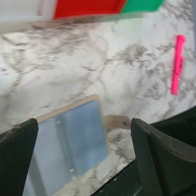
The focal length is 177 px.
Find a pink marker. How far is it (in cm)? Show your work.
Pixel: (177, 63)
Opposite edges: (175, 94), (181, 34)
Size in the image = √((181 - 175)² + (94 - 34)²) = 60 px
Real size ≈ 16.4 cm
Distance = focal length · real size / size in the image = 177 · 16.4 / 60 = 48.4 cm
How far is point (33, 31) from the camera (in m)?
0.209
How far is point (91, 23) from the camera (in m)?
0.270
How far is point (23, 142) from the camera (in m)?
0.116
